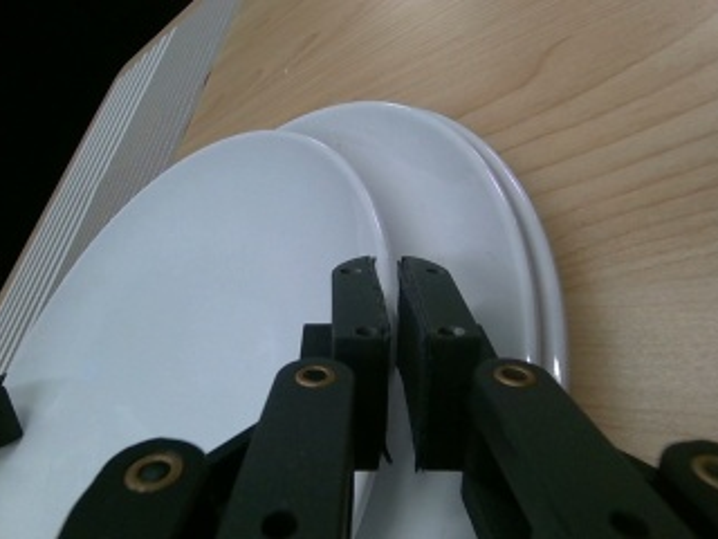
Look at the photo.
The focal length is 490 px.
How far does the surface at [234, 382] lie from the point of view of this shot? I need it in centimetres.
16.4 centimetres.

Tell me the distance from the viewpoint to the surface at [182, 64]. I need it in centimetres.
44.8 centimetres.

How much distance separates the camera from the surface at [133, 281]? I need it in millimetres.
208 millimetres.

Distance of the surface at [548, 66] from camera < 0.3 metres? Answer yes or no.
Yes.

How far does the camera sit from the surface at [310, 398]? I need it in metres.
0.065 metres.

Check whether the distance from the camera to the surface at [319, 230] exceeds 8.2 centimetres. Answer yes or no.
Yes.

